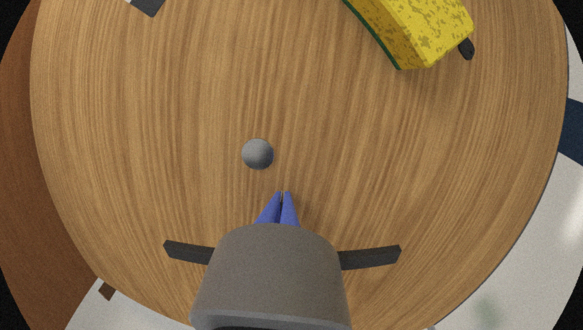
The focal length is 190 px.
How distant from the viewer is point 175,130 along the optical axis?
0.131m

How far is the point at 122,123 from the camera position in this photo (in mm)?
128

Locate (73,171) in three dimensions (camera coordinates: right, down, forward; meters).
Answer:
(-0.333, 0.010, 0.155)

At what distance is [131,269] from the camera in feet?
0.766

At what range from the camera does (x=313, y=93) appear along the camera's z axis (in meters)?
0.119

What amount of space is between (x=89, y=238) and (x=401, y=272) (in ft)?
1.898

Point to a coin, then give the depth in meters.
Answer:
[258, 153], 0.135 meters

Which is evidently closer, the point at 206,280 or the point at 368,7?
the point at 206,280

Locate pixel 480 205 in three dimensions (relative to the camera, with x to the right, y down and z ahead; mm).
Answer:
(238, 51, 153)

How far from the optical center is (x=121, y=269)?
9.68 inches

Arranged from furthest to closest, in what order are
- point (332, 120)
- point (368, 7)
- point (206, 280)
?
1. point (332, 120)
2. point (368, 7)
3. point (206, 280)

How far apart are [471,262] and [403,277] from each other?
0.172 m

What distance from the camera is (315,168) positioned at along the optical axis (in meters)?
0.140

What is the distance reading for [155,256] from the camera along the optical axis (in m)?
0.201

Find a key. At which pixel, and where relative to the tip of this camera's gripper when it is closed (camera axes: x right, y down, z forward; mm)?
[466, 49], offset (151, -121, -58)

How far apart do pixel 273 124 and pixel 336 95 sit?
46mm

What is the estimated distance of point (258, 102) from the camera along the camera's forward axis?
0.401ft

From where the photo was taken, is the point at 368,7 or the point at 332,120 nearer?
the point at 368,7

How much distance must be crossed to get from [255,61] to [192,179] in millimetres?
107
